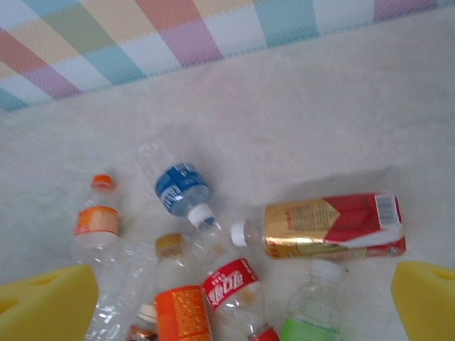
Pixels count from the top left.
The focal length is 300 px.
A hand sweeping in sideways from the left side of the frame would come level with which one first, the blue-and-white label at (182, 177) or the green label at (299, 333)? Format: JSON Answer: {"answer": "the blue-and-white label"}
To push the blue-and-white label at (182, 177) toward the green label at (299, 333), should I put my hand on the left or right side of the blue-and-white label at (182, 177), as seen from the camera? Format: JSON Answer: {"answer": "left"}
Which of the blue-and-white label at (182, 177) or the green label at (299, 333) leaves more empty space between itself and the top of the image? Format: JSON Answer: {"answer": "the green label"}
